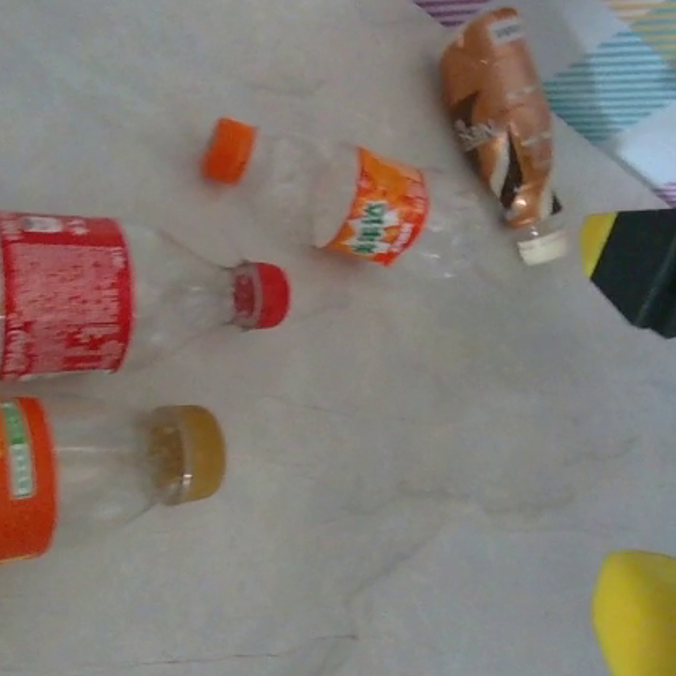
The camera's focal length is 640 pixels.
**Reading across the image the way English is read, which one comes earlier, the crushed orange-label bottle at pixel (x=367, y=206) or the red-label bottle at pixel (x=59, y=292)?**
The red-label bottle.

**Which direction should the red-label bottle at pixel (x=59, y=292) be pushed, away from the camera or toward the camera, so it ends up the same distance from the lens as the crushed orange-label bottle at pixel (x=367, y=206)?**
Away from the camera.

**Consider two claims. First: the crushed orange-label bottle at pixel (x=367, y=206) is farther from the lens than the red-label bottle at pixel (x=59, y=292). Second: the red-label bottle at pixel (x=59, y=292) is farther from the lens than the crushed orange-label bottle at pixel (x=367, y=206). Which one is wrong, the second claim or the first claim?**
The second claim.

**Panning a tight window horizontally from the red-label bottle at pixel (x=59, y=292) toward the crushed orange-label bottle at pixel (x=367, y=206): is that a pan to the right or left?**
Right.

